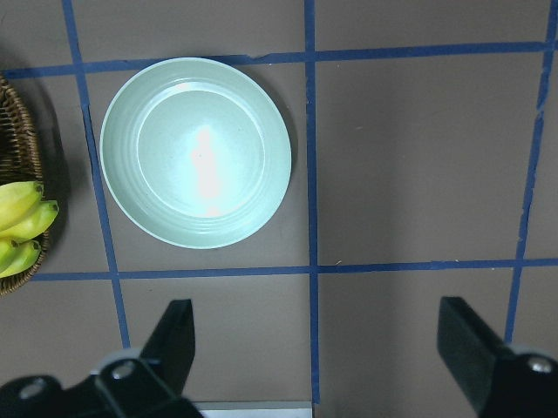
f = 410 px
You point straight at the basket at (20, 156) after moving 302 mm left and 36 mm up.
The plate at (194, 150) has a depth from the camera of 435 mm.
To point straight at the plate, the robot's hand shifts in its camera picture up.
To center on the plate, the arm must translate left.
The fingertips would come level with the basket after a forward move of 282 mm.
